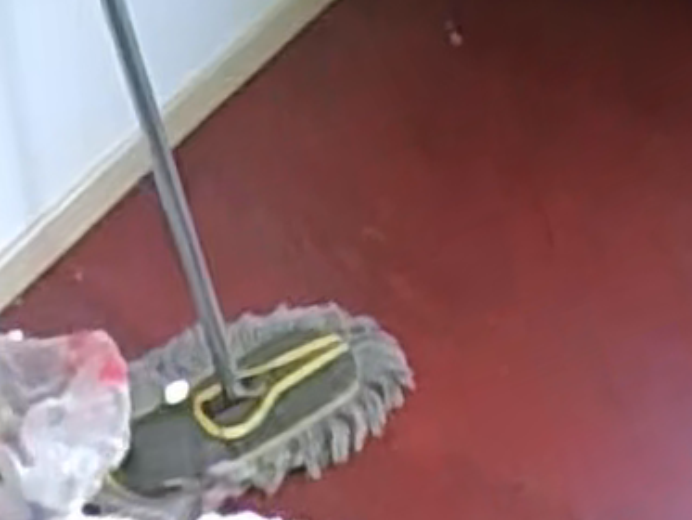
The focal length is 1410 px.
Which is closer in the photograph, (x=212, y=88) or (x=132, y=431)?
(x=132, y=431)

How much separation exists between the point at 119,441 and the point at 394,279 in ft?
1.623

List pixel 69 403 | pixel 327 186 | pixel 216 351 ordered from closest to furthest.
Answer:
pixel 69 403 < pixel 216 351 < pixel 327 186

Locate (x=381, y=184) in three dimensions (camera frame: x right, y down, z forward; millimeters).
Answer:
(51, -110, 2078)

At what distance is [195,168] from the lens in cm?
196.9

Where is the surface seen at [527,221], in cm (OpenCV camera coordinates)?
(27.2, -5.7, 214.2)

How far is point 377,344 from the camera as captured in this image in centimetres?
184.8

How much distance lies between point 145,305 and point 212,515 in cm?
37.1

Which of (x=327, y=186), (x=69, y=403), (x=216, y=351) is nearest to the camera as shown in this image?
(x=69, y=403)

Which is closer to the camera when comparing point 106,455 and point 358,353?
point 106,455

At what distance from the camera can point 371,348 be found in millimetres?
1840

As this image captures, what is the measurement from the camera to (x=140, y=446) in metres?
1.675

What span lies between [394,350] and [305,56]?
0.634 metres

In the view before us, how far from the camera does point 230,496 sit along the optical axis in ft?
5.369

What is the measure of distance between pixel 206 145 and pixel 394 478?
593 millimetres

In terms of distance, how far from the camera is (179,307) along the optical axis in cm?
186.9

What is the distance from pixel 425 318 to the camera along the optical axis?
75.96 inches

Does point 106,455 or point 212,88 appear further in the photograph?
point 212,88

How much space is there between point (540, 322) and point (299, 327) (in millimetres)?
361

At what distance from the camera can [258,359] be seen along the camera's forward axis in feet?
5.867

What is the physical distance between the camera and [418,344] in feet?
6.204

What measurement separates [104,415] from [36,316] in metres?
0.316

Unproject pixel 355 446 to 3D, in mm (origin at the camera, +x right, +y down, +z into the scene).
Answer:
(11, 229, 1729)
